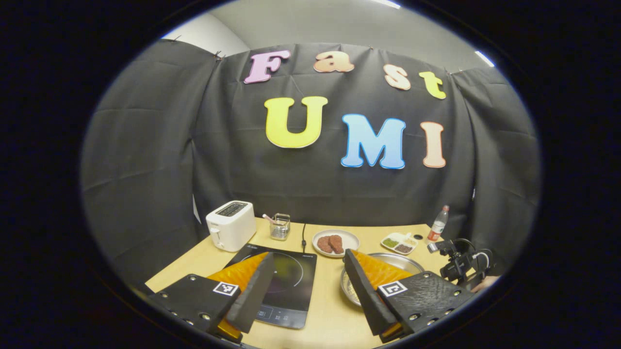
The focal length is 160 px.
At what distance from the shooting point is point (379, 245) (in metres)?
0.642

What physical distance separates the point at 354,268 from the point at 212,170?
1031 millimetres

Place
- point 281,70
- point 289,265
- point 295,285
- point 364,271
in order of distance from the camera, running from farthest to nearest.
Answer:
1. point 281,70
2. point 289,265
3. point 295,285
4. point 364,271

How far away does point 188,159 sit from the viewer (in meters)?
0.753

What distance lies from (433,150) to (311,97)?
869 mm

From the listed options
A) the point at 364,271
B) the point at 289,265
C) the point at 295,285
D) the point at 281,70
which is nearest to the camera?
the point at 364,271

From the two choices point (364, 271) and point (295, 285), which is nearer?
point (364, 271)

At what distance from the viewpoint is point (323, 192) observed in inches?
33.84

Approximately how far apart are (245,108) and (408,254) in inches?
49.71

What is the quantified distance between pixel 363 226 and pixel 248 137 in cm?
92.4

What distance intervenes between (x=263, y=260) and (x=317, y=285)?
16.49 inches

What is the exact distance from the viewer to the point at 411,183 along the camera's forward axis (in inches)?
32.32

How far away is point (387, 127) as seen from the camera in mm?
777

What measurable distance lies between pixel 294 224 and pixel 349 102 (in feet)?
2.820

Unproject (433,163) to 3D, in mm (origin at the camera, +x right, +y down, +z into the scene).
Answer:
(824, -105, 787)

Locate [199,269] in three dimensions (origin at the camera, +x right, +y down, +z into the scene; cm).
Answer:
(-40.2, 38.0, 35.2)

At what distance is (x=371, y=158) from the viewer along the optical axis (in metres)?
0.812

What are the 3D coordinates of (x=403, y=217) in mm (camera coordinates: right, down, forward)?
(622, 304, 858)

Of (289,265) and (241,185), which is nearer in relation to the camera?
(289,265)

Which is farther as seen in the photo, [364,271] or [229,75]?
[229,75]

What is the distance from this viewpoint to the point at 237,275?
89 mm

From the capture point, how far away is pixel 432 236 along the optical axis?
54.9 cm

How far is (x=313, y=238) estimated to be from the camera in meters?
0.665
